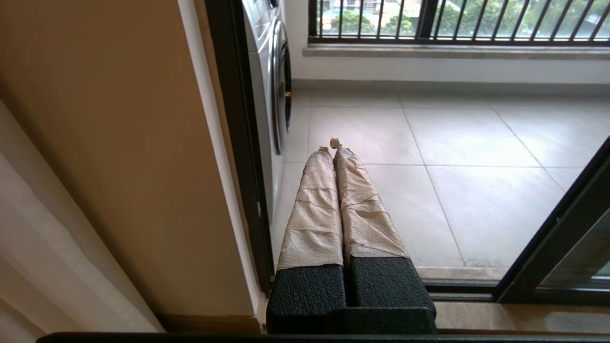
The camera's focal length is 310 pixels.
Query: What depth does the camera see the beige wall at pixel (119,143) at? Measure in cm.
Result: 48.2
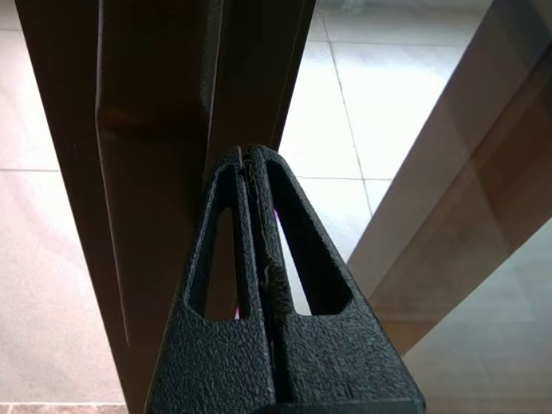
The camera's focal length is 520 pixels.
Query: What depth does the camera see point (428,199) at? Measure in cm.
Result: 31.8
